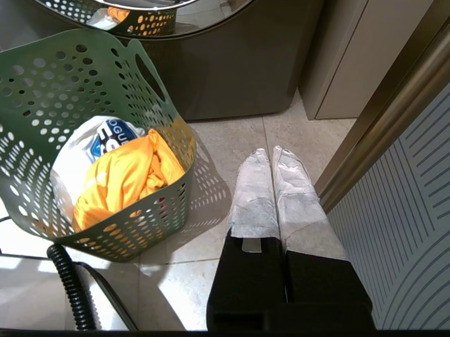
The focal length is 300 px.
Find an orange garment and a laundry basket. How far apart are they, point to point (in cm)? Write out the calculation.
Orange garment: at (134, 170), depth: about 61.3 cm
Laundry basket: at (34, 89), depth: about 59.8 cm
Gap across the image: about 25.3 cm
Depth gap = 61.3 - 59.8 = 1.5 cm
Distance = sqrt(gap across the image^2 + depth gap^2) = sqrt(25.3^2 + 1.5^2) = 25.3 cm
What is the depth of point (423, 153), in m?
0.344
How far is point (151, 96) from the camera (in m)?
0.579
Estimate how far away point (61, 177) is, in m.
0.641
